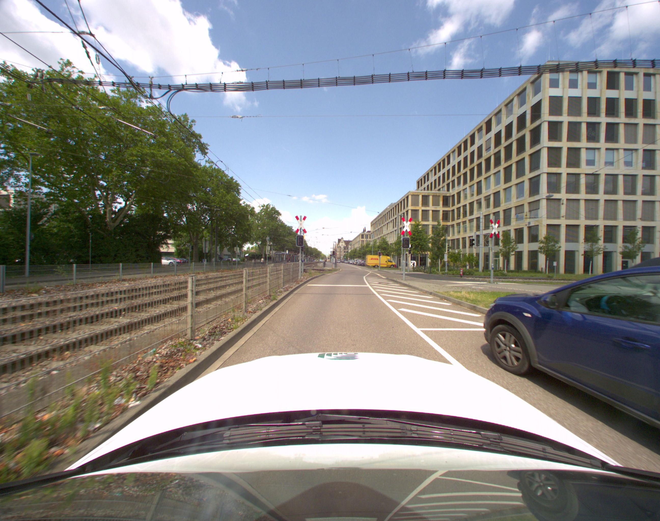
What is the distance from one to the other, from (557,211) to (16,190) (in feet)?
188

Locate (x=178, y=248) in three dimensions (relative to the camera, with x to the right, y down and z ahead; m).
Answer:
(-39.05, -2.57, 61.78)

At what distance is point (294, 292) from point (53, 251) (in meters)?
22.0

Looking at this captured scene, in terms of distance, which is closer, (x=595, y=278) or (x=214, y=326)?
(x=595, y=278)

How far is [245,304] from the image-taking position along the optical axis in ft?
21.5

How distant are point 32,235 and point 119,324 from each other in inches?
969

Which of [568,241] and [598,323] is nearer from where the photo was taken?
[598,323]

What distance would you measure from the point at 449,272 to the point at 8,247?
36898 mm

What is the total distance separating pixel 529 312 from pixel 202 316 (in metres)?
4.93

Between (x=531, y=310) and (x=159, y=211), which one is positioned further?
(x=159, y=211)

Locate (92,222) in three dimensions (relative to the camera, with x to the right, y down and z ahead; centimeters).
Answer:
(-2272, -339, 2316)

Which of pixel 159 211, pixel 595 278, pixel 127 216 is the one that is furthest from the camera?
pixel 159 211

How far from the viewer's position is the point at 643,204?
36.2 metres

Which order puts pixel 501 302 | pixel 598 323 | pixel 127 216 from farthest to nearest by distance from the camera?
1. pixel 127 216
2. pixel 501 302
3. pixel 598 323

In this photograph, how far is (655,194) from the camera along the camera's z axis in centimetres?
3587

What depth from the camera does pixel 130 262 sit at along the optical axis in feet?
87.9

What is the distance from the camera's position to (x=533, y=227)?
126 ft

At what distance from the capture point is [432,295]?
10280 millimetres

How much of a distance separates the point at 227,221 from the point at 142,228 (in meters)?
15.9

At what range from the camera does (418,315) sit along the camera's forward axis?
21.7 feet

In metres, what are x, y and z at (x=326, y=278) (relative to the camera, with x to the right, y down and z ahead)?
(-0.65, 1.48, 19.08)

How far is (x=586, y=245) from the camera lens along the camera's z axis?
35.8 meters

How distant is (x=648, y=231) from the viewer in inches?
1420
